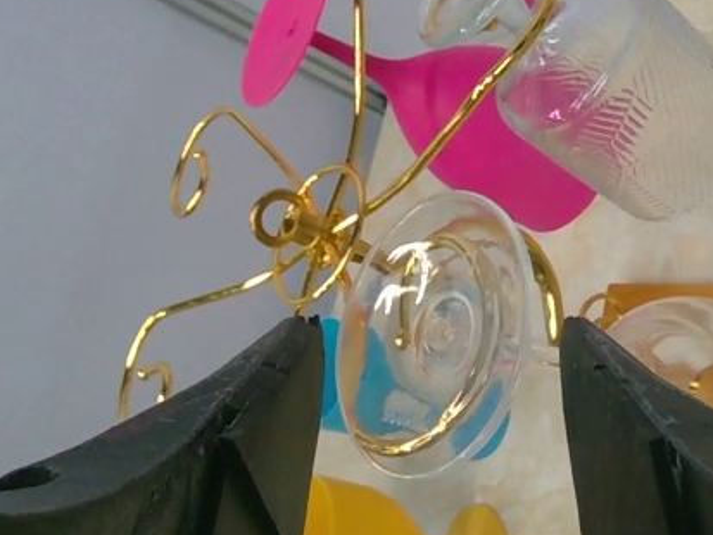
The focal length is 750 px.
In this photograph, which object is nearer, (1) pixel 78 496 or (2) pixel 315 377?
(1) pixel 78 496

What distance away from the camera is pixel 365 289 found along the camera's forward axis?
0.206m

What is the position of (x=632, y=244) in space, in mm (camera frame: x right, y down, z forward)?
(215, -18, 557)

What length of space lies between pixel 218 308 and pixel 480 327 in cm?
74.9

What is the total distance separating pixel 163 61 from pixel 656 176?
71.6 centimetres

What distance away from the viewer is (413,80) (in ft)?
1.102

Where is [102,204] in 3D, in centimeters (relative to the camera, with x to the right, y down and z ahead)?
(-26.4, -6.8, 82.7)

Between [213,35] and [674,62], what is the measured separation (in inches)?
29.03

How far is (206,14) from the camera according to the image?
870 mm

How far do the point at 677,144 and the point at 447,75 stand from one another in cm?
12.2

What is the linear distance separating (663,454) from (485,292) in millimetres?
98

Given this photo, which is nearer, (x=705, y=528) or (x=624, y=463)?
(x=705, y=528)

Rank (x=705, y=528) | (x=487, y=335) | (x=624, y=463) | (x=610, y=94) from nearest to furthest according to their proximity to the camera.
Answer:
(x=705, y=528)
(x=624, y=463)
(x=487, y=335)
(x=610, y=94)

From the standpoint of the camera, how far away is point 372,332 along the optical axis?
20.0 cm

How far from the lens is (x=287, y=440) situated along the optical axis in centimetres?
12.0

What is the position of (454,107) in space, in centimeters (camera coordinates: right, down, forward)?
(4.5, -7.2, 33.3)

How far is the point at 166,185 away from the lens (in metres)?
0.863

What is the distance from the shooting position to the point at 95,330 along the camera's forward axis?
82.5cm

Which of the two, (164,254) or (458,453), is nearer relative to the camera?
(458,453)

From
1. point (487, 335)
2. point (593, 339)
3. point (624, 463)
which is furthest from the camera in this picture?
point (487, 335)

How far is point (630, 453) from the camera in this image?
3.47 inches

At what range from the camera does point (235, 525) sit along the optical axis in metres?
0.093

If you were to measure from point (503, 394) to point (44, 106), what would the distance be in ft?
2.432
